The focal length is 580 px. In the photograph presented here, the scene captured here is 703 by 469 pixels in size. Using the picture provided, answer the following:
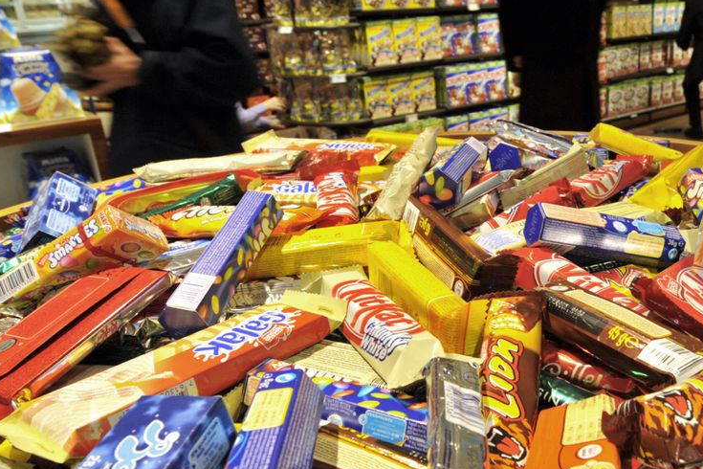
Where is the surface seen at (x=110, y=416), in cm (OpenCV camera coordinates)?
(-25, 19, 62)

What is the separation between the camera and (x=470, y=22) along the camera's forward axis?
15.1ft

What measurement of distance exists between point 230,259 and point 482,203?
0.55 m

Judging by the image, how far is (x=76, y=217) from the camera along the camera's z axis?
120 centimetres

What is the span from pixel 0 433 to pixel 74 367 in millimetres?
144

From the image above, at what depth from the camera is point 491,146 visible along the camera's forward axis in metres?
1.42

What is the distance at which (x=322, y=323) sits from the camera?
0.82m

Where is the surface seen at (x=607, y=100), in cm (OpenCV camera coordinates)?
(285, -150, 626)

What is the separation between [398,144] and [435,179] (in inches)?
22.4

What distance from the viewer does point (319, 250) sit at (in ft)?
3.39

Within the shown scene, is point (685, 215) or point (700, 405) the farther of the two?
point (685, 215)

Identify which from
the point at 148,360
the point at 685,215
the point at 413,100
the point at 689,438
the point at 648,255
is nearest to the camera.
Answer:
the point at 689,438

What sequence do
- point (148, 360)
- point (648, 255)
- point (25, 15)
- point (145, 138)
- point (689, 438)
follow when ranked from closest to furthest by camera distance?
point (689, 438) < point (148, 360) < point (648, 255) < point (145, 138) < point (25, 15)

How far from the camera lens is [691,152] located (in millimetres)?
1296

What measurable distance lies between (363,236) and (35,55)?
88.9 inches

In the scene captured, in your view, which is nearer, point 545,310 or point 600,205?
point 545,310

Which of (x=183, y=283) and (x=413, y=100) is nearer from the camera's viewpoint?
(x=183, y=283)

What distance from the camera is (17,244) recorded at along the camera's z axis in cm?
124

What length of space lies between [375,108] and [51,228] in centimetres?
331

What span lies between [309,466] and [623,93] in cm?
686

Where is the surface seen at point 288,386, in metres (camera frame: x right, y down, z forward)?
(-0.07, 0.16, 0.64)

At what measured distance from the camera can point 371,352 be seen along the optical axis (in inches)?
30.6

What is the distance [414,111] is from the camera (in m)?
4.50
